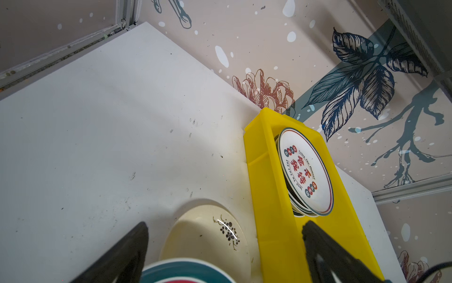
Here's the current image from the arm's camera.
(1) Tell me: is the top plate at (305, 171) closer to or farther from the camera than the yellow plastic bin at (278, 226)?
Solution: farther
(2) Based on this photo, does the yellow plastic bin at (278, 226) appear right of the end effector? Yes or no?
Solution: yes
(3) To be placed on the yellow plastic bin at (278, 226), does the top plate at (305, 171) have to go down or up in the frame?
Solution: down
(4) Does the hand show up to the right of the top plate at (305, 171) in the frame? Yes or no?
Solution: no
